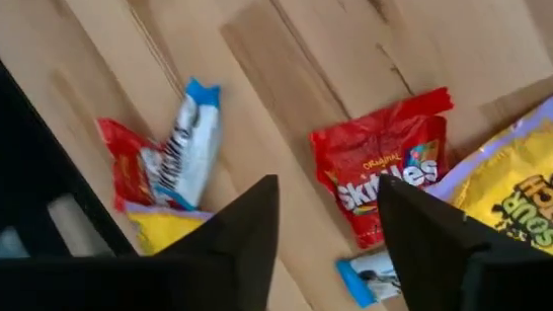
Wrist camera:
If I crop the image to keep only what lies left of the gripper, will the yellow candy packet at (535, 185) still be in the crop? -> no
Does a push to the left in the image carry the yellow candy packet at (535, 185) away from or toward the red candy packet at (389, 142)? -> toward
